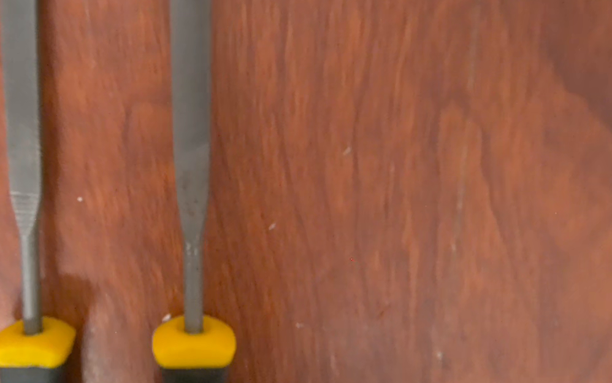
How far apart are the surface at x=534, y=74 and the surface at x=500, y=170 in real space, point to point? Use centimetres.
Close to 1.8 centimetres.

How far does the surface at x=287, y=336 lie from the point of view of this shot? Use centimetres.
Looks like 9.4 centimetres.

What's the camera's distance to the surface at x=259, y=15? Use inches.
About 3.2 inches.

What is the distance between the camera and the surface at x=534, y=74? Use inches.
Approximately 3.8 inches.

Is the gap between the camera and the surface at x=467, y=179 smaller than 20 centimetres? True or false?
True

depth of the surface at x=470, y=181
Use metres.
Maybe 0.097 metres.

